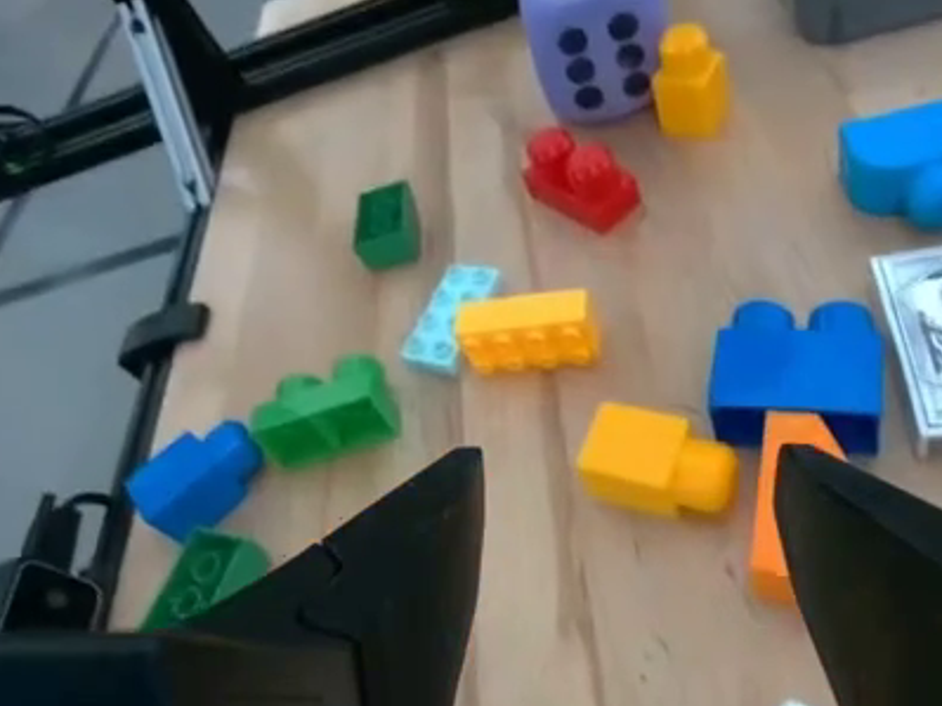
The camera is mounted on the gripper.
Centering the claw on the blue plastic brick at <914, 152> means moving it 15 cm to the right and 2 cm up.
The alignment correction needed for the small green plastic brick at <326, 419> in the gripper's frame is 12 cm to the left and 10 cm down.
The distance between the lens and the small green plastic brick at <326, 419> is 36 cm.
